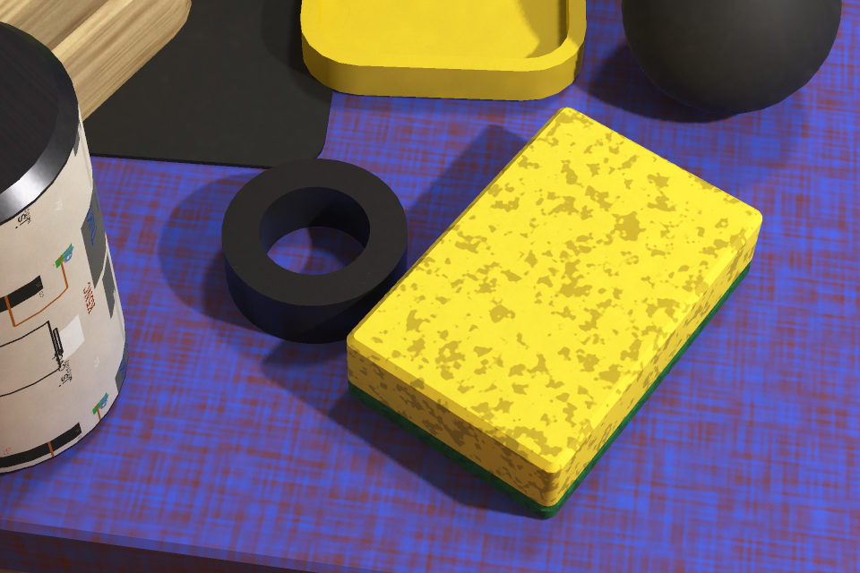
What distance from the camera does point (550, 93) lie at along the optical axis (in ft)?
1.914

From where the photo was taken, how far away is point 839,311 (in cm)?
53.9

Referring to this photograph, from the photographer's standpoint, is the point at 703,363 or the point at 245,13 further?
the point at 245,13

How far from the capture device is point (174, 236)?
1.808 ft

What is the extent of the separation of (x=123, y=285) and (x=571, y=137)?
0.455 feet

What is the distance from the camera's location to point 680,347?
0.520 m

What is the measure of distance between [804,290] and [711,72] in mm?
70

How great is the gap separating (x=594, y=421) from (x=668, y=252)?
0.060 m

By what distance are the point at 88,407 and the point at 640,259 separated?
0.158 m

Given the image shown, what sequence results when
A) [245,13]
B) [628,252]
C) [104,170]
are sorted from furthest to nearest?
1. [245,13]
2. [104,170]
3. [628,252]

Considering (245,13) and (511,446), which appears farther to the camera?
(245,13)

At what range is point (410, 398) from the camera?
49.6cm

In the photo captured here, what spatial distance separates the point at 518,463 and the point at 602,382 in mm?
32

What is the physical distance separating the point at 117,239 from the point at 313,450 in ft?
0.312

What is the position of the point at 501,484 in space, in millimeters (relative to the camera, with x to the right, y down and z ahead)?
(19, 54, 497)

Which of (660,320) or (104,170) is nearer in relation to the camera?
(660,320)

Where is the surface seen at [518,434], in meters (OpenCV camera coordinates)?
(0.023, 0.039, 0.480)

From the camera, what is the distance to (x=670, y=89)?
0.558 m

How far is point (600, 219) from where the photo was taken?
522 millimetres

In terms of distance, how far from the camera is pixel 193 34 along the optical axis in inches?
23.52

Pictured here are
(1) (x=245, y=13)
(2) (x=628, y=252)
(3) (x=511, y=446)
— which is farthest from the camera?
(1) (x=245, y=13)

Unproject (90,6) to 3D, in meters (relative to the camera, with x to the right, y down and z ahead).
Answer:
(-0.111, -0.091, 0.600)

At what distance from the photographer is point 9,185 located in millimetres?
421
